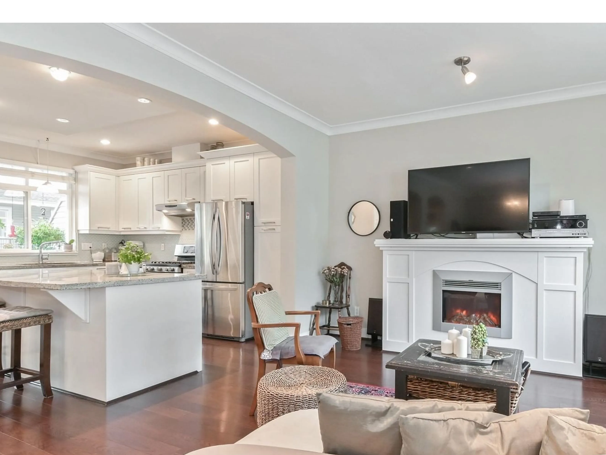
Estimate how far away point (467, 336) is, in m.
2.553
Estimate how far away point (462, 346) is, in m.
2.486
